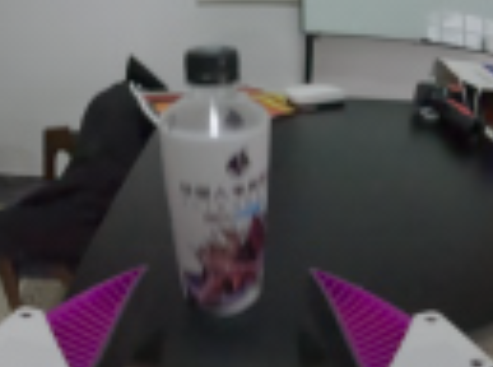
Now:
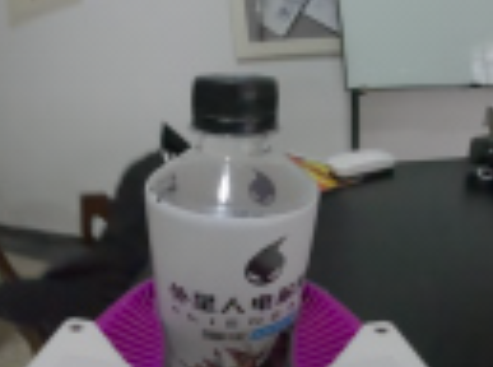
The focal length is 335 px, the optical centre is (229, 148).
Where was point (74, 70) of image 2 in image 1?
[37, 11]
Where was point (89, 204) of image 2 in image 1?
[53, 139]
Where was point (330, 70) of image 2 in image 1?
[287, 15]
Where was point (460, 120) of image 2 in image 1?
[410, 69]
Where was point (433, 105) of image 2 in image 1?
[384, 57]
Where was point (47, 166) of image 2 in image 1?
[6, 108]
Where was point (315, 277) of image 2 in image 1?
[279, 179]
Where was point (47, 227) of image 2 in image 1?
[5, 170]
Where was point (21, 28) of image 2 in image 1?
out of view
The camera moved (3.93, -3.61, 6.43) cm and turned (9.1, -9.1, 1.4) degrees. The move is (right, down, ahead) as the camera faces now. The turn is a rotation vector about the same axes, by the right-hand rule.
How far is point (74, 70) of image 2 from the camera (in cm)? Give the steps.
Match in image 1: (37, 11)
Lens distortion: too large to triangulate
Depth by eye ≈ 151.4 cm
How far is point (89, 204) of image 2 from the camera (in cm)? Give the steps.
Match in image 1: (53, 139)
Lens distortion: too large to triangulate
Depth by eye ≈ 106.6 cm
